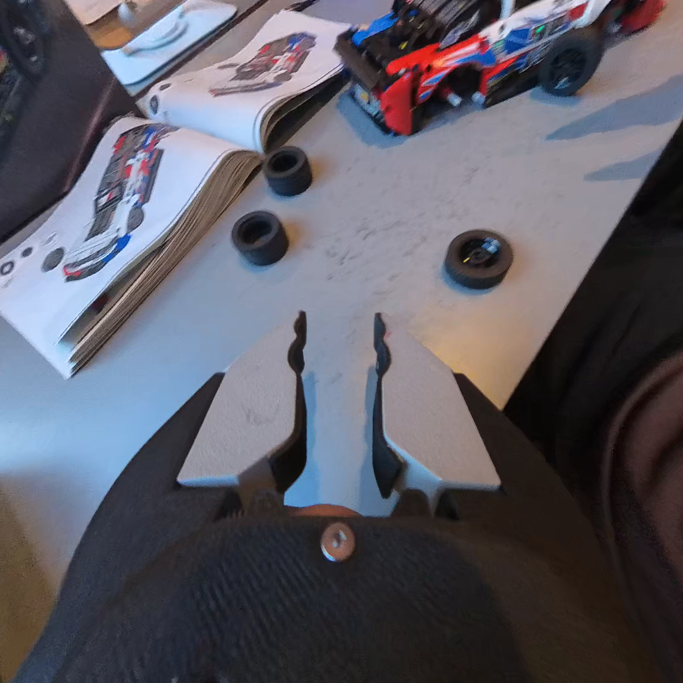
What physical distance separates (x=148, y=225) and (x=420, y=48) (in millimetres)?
283

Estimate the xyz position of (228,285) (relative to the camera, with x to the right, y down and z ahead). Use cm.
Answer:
(-9.5, -4.8, 24.3)

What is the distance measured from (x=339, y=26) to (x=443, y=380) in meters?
0.53

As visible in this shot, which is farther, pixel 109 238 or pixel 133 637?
pixel 109 238

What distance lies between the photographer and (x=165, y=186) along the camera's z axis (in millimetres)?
268

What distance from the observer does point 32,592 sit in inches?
6.82

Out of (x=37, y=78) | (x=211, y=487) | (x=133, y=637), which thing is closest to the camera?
(x=133, y=637)

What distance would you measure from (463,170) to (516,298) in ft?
0.43

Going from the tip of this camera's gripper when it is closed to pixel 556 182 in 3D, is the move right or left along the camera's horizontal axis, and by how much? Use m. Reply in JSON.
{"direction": "right", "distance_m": 0.169}

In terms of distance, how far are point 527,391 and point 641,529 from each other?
12.0 centimetres

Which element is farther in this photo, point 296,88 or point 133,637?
point 296,88

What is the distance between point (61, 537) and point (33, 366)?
147mm

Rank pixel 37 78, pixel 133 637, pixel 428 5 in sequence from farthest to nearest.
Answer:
pixel 37 78, pixel 428 5, pixel 133 637

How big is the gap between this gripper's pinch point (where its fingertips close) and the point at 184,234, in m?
0.19

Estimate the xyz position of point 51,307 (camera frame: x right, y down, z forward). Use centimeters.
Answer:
(-26.0, -3.0, 25.6)

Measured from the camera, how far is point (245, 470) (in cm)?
6.5

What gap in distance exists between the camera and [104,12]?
330 mm

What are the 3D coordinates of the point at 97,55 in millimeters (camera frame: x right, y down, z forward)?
(-254, -298, 299)

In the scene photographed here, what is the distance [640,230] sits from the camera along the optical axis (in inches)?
11.51

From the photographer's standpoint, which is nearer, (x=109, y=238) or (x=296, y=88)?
(x=109, y=238)

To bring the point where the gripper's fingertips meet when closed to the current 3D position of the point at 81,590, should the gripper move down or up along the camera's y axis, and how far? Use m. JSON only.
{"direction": "down", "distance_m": 0.056}

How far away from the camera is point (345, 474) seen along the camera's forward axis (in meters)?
0.17

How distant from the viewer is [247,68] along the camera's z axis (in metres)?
0.36

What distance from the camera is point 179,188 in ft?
0.86

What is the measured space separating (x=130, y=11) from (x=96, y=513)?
542mm

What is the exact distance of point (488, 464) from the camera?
67mm

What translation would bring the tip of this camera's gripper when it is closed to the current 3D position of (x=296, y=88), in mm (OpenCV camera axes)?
(-47, -250, 149)
